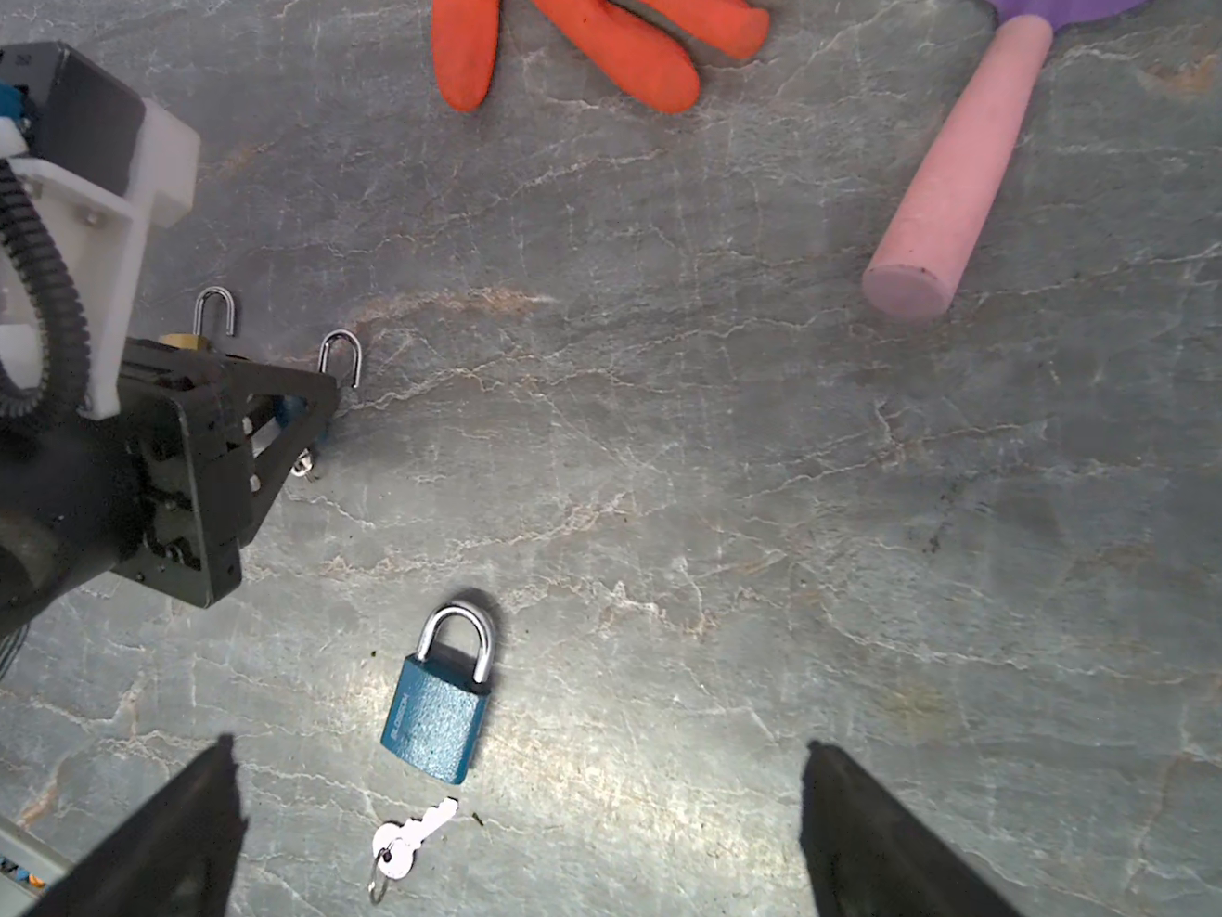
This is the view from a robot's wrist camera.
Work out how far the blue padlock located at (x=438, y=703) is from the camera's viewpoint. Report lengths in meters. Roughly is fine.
0.25 m
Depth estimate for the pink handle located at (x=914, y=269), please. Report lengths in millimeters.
186 mm
